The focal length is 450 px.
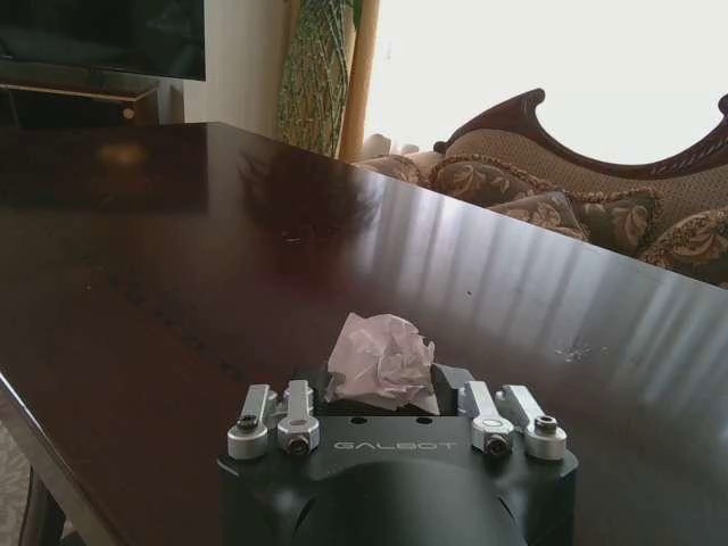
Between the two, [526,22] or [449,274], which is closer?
[449,274]

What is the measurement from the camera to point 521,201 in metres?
1.368

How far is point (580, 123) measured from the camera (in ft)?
5.928

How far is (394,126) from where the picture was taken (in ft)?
8.476

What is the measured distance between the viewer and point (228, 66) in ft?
8.042

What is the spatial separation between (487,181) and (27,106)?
1904 millimetres

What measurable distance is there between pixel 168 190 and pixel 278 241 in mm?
145

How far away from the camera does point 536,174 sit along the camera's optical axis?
1476 mm

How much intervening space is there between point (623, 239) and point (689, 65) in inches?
31.49

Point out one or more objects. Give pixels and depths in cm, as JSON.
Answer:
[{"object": "table", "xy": [172, 249], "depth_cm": 31.2}]

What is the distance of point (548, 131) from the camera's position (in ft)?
5.579

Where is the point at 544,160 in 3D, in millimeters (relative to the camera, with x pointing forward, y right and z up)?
(1517, 633, 395)

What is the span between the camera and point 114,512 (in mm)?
146

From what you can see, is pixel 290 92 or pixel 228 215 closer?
pixel 228 215

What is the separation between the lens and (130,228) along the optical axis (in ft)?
1.099

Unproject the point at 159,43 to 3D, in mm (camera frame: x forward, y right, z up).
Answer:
(1971, -894, 1041)

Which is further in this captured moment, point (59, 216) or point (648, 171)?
point (648, 171)

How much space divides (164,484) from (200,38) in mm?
2292
